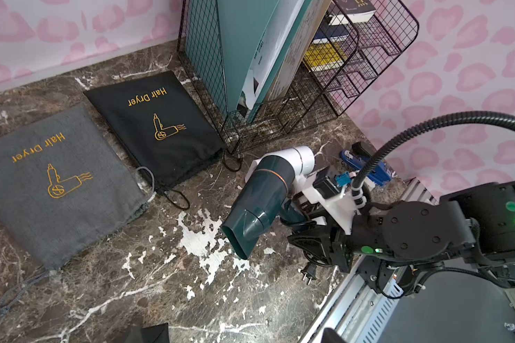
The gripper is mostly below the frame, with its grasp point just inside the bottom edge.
How far must the end effector move forward until its tips are level with the grey pouch? [centimetres] A rough figure will do. Spell it out. Answer: thirty-two centimetres
Which direction, left or right, aligns the end effector with the grey pouch? Answer: left
